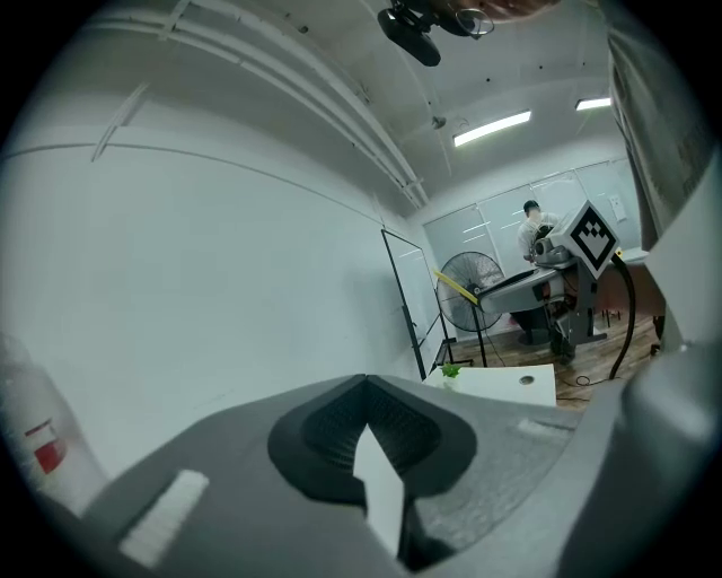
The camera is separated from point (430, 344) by 216.5 cm.
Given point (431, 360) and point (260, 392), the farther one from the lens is point (431, 360).
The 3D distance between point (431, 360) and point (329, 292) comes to 175.7 cm.
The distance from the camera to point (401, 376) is 139.8 cm.
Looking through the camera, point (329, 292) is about 101.0 cm away.
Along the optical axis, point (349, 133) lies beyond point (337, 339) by 18.8 cm.
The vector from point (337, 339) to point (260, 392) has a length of 50.1 cm.
